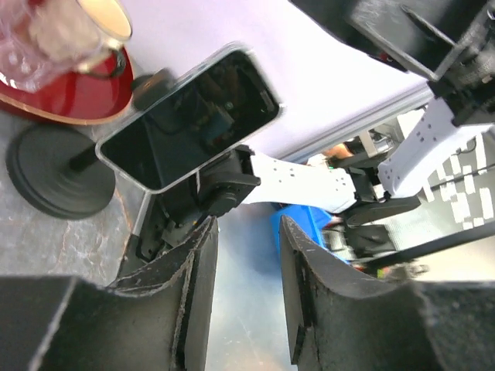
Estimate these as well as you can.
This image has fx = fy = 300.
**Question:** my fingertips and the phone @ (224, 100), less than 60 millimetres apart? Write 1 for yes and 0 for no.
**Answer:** 0

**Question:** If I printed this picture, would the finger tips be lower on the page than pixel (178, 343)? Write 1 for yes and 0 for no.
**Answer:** 0.

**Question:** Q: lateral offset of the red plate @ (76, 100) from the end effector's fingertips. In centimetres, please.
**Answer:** Just about 22.4 centimetres to the left.

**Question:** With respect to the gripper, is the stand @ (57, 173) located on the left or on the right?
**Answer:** Going by the photo, left.

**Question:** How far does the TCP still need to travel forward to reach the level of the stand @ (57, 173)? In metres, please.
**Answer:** 0.126 metres more.

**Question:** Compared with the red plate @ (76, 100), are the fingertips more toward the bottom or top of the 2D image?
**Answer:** The fingertips are closer to the bottom edge than the red plate @ (76, 100).

